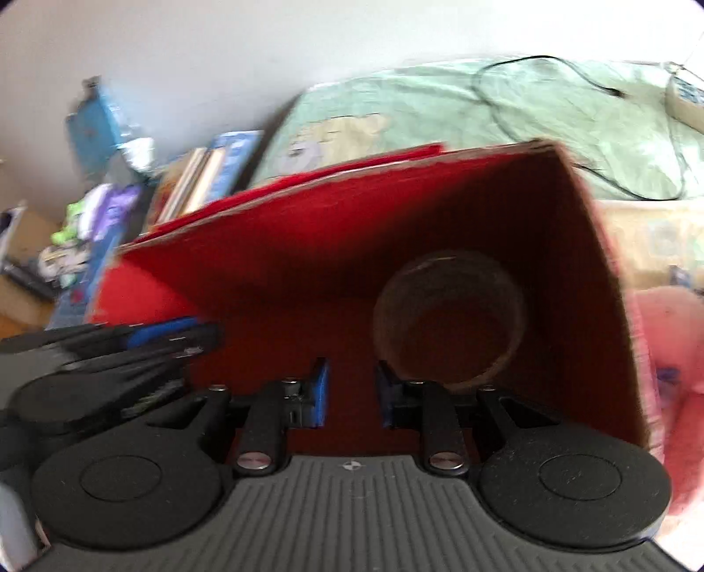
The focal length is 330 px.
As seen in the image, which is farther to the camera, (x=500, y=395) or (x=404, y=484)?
(x=500, y=395)

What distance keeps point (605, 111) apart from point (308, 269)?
360 mm

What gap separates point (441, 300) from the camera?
19.2cm

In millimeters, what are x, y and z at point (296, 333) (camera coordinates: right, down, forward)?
(-44, 37, 243)

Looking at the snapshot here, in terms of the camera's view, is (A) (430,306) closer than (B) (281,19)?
Yes

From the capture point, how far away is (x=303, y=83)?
1.576 feet

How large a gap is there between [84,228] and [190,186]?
0.307 m

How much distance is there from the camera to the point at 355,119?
0.369 m

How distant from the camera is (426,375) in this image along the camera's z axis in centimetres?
18.4

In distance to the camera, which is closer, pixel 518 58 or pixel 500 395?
pixel 500 395

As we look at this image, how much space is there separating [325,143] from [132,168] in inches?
16.67

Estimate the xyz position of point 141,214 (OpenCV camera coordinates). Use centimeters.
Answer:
(-32.7, -10.8, 41.9)

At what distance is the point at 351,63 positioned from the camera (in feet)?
1.433

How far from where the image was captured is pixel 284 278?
0.215 metres

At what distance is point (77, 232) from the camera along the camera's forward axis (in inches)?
22.54

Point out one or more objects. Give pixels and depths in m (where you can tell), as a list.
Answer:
- pink plush toy [660,352]
- tape roll [519,317]
- box [352,229]: 0.167 m

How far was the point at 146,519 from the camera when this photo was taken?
34mm

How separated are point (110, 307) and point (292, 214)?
0.138 m
